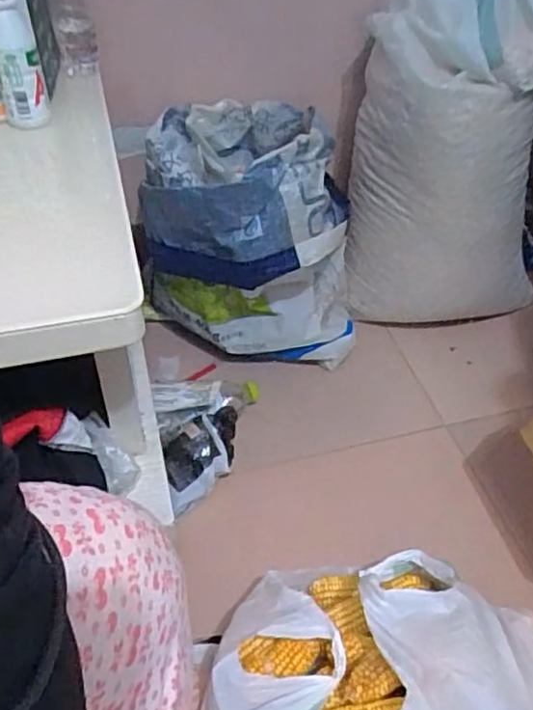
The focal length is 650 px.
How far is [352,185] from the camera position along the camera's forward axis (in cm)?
112.2

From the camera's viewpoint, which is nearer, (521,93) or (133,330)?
(133,330)

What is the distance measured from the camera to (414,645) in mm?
620

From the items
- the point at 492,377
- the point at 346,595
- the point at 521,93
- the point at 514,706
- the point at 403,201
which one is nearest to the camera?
the point at 514,706

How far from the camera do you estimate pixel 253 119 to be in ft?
3.50

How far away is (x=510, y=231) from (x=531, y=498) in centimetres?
43.2

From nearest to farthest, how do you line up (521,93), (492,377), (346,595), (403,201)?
(346,595) → (521,93) → (403,201) → (492,377)

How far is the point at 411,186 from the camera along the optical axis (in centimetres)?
99.6

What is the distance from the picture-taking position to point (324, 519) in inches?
37.28

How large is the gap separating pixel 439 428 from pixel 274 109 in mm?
584

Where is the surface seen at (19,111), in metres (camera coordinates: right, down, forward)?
(-0.308, -0.305, 0.827)

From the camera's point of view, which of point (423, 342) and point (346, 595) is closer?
point (346, 595)

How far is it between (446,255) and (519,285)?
0.27 metres

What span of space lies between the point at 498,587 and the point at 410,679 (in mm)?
313

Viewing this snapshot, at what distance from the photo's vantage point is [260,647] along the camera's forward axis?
0.71m

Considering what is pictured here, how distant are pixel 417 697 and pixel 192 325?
0.69m

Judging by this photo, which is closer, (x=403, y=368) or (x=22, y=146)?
(x=22, y=146)

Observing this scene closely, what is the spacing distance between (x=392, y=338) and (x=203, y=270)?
399 mm

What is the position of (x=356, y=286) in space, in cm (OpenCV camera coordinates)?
(15.9, -12.1, 113.8)

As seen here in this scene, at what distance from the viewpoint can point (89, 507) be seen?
0.35m

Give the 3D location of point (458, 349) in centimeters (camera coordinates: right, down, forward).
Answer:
(35.7, -1.0, 118.7)

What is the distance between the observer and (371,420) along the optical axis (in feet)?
3.47

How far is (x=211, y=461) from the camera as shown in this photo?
37.26 inches
